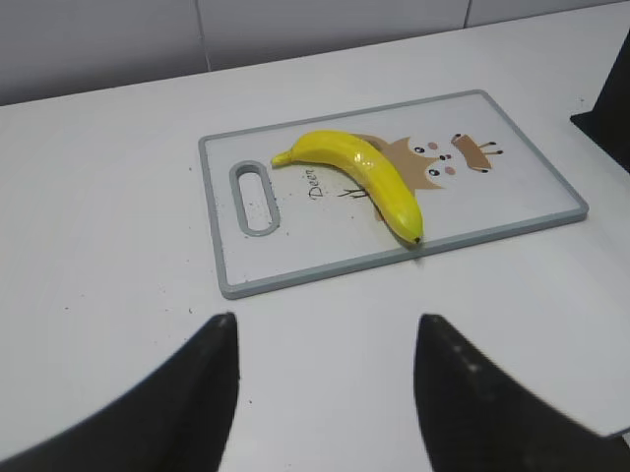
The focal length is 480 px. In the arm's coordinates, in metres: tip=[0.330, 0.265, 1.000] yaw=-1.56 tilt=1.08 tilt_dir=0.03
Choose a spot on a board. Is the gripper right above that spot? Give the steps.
Board: pixel (463, 231)
Going straight down, the gripper lands: below the image
Gap right in the image ≈ 0.124 m
Gap up in the image ≈ 0.229 m
Image right, in the arm's axes = (cos(yaw), sin(yaw)) = (cos(-1.56), sin(-1.56)) = (0.011, -1.000)
Image up, in the arm's axes = (-sin(yaw), cos(yaw)) = (1.000, 0.011)
Move = gap right * image right + gap up * image up = 0.124 * (0.011, -1.000) + 0.229 * (1.000, 0.011) = (0.230, -0.121) m
Target = tip + move = (0.330, 0.265) + (0.230, -0.121) = (0.560, 0.144) m
Distance to move = sqrt(0.230^2 + (-0.121)^2) = 0.260 m
Lined up (within 0.02 m)? 0.260 >= 0.02, so no
